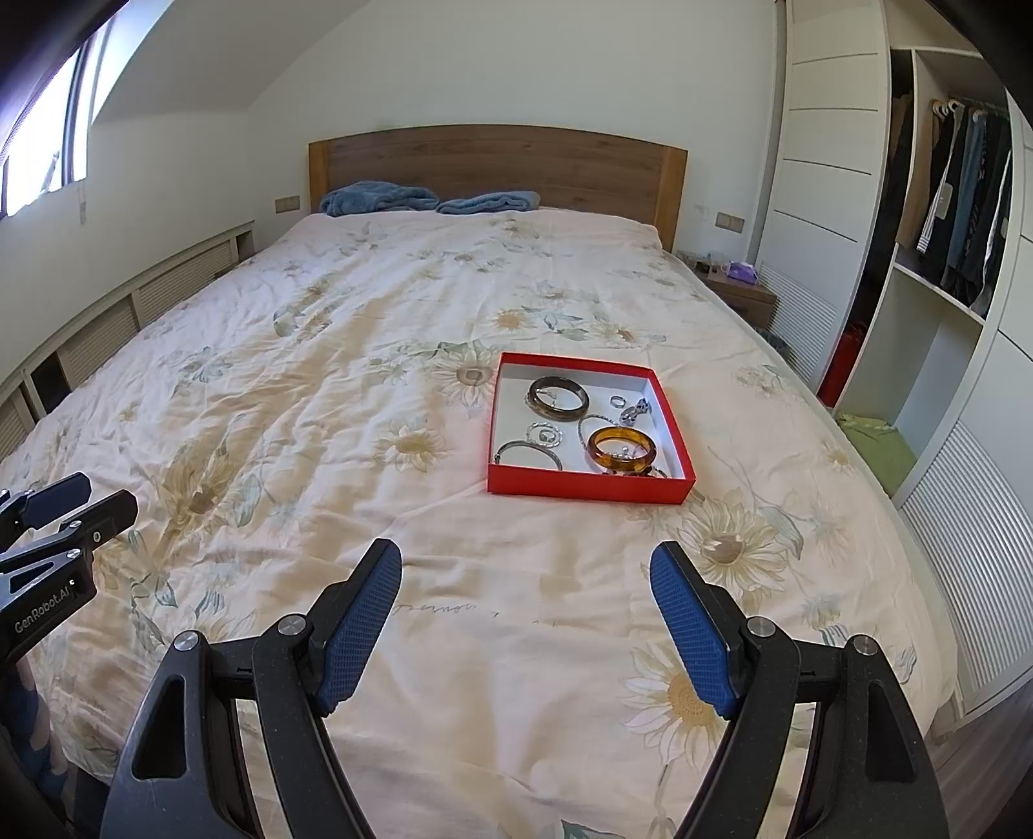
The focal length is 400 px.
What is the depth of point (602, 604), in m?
0.293
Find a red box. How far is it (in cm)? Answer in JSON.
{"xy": [518, 368], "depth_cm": 52.0}
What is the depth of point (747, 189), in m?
1.550
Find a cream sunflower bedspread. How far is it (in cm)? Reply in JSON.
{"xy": [303, 412], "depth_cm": 45.9}
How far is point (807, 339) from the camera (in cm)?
137.6
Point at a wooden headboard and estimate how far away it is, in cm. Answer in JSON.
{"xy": [579, 170], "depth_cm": 154.6}
